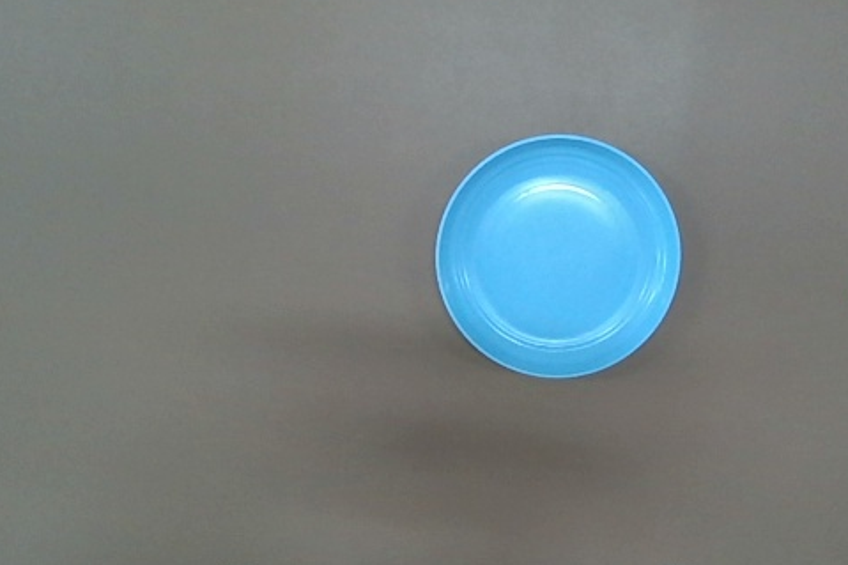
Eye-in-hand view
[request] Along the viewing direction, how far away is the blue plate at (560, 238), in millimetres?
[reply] 568 mm
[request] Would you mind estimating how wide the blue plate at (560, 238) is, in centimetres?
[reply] 19.5 cm
